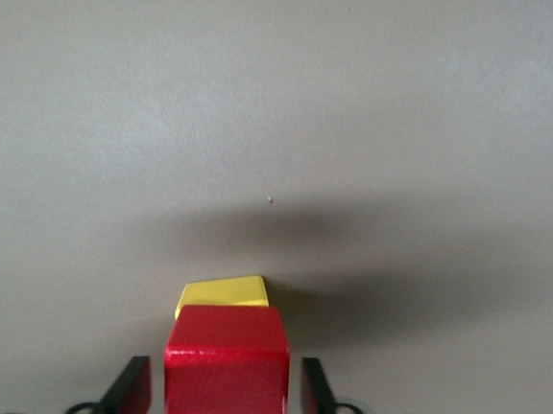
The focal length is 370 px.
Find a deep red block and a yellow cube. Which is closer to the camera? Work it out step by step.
Deep red block: at (228, 393), depth: about 14.6 cm
Yellow cube: at (224, 292), depth: about 21.9 cm
Compare the depths: 14.6 < 21.9
Closer: deep red block
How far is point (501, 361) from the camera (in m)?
0.260
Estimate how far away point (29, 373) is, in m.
0.247
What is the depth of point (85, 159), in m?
0.225
